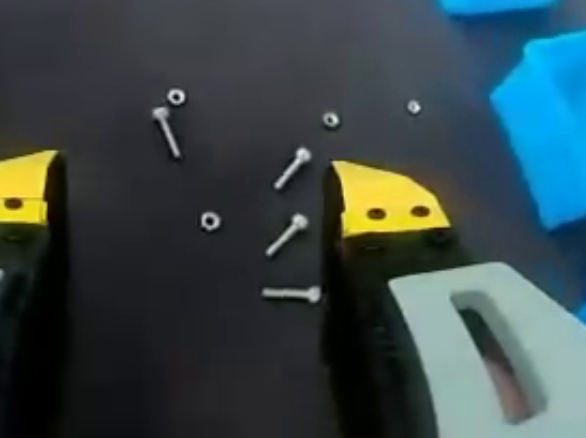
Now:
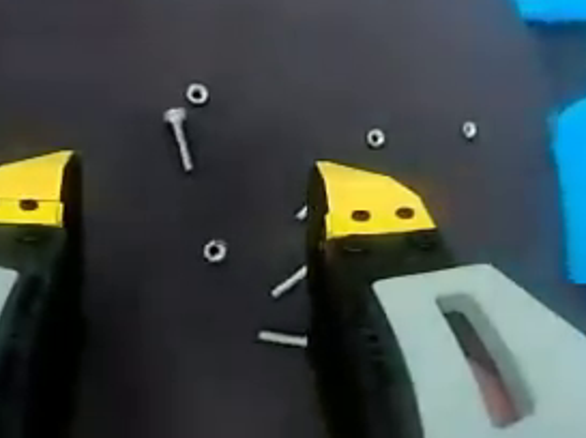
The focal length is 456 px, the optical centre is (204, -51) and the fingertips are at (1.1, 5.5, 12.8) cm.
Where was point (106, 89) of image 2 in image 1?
[96, 97]
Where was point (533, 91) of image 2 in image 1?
[466, 71]
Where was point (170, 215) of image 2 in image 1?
[163, 196]
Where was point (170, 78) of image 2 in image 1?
[150, 85]
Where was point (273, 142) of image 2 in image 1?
[247, 129]
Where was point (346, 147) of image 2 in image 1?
[307, 129]
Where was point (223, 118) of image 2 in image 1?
[200, 114]
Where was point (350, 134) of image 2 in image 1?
[309, 118]
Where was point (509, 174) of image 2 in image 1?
[460, 141]
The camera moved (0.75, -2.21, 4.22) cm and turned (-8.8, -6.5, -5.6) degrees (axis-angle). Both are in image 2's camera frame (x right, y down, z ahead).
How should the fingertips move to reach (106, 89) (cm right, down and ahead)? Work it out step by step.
Same point in image 1: (96, 97)
Lens distortion: small
Without the rotation = (96, 97) rotated by (8.8, 6.5, 5.6) degrees = (142, 12)
Shift in y = 12 - 89 = -77 px
Pixels from centre = 12 - (-51) = 63 px
Depth = (focal length * move down - pixels from centre * move ahead) / shift = (456 * (-2.21) - 63 * 4.22) / (-77) = (-1007.76 - 265.86) / (-77) = -1273.62 / (-77) = 16.5 cm
Right of the camera ~ -3.8 cm
Down from the camera ~ 5.4 cm
From the fingertips = (right, down, depth) - fingertips = (-3.8, 5.4, 16.5) - (1.1, 5.5, 12.8) = (-4.9, -0.1, 3.7) cm
Between the fingers? no
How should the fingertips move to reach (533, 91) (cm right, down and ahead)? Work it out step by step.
Same point in image 1: (466, 71)
Lens distortion: too large to triangulate
Estimated depth ~ 20.4 cm
Right of the camera ~ 19.0 cm
Down from the camera ~ 8.2 cm
From the fingertips = (right, down, depth) - fingertips = (19.0, 8.2, 20.4) - (1.1, 5.5, 12.8) = (17.9, 2.7, 7.6) cm
Between the fingers? no
